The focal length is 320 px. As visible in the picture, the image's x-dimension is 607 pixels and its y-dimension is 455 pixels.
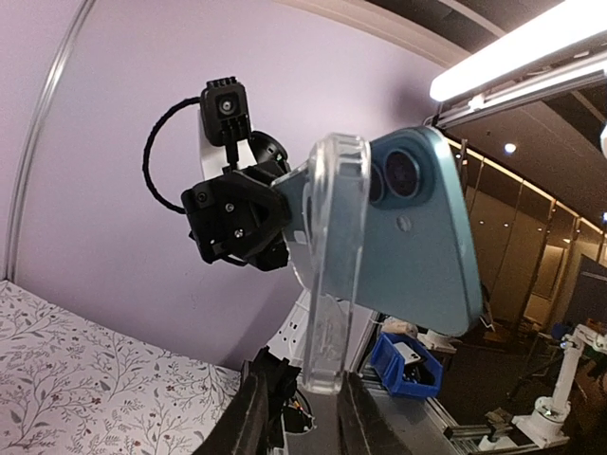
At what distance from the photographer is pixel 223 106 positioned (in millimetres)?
238

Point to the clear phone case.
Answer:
(332, 275)

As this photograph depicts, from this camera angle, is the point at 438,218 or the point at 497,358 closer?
the point at 438,218

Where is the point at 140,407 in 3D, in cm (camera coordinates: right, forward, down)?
(-28.6, 46.8, 33.0)

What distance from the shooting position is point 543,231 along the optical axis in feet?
12.11

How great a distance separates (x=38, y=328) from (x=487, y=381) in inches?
151.40

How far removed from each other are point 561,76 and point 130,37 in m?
0.93

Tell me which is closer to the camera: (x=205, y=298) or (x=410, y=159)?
(x=410, y=159)

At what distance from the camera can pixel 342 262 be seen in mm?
98

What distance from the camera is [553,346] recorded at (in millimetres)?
2384

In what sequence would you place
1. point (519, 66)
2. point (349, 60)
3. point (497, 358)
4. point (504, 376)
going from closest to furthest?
point (519, 66) < point (349, 60) < point (504, 376) < point (497, 358)

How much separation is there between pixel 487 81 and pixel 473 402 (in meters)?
2.95

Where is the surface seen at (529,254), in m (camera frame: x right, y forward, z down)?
(3.170, 3.696, 0.436)

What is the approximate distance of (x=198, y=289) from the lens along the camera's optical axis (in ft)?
2.43

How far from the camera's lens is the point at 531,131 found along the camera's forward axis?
9.538 ft

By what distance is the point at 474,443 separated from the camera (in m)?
0.60

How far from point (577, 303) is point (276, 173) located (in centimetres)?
364.6

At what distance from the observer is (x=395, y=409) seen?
72.3 centimetres

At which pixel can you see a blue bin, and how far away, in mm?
[408,365], 811 mm
